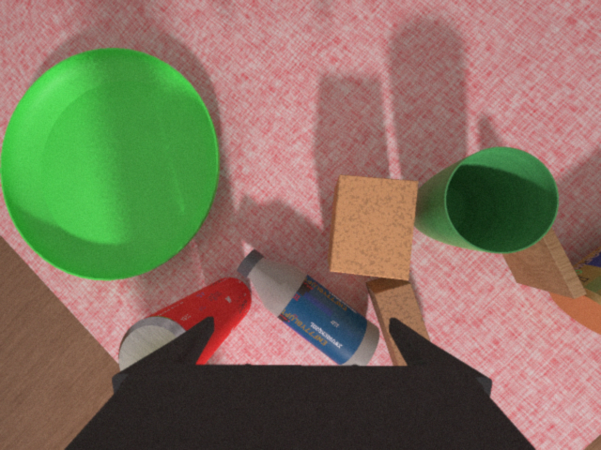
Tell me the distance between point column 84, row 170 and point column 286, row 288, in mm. 294
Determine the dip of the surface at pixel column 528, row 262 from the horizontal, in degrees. 90
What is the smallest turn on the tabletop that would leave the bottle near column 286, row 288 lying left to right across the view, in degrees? 36
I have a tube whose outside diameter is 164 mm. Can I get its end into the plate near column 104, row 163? Yes.
